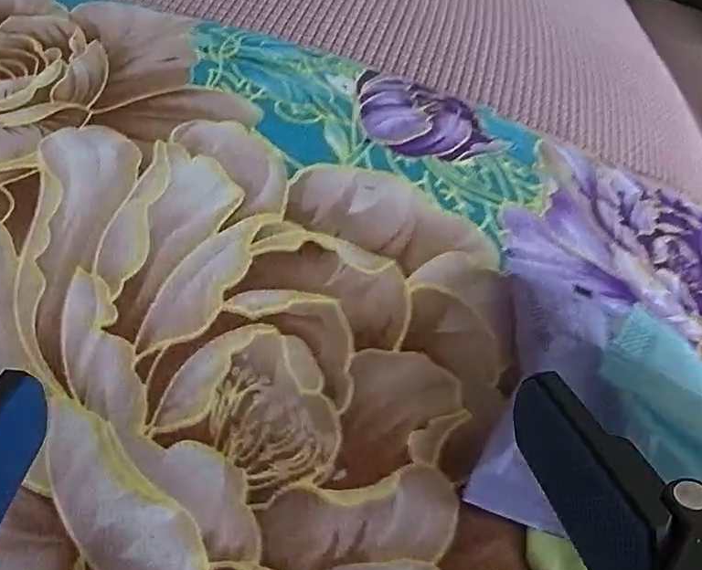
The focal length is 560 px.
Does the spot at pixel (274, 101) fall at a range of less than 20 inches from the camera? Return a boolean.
true

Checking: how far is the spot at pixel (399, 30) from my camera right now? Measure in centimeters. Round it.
34 centimeters

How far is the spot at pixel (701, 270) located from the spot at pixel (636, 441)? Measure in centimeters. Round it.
15 centimeters

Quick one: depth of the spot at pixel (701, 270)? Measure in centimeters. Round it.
26 centimeters

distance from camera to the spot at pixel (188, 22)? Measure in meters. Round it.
0.29 meters

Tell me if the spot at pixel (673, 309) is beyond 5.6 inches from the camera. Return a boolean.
true

